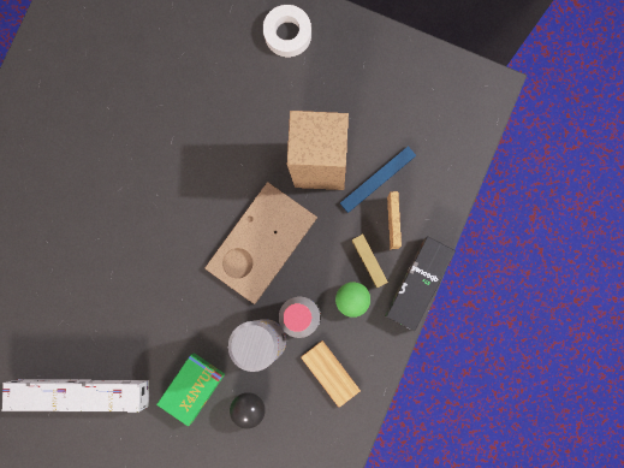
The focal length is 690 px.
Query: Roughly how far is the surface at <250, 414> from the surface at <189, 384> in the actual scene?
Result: 86 mm.
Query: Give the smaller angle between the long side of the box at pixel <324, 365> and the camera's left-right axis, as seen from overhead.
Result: 53°.
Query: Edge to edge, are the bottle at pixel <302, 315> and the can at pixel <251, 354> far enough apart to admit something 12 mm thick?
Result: No.
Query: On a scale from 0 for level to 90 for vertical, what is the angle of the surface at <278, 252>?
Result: 0°.
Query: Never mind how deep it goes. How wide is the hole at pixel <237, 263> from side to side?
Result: 38 mm.
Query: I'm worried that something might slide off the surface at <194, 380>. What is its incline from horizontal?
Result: 0°.
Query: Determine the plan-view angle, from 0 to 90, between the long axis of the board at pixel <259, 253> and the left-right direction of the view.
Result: 54°.
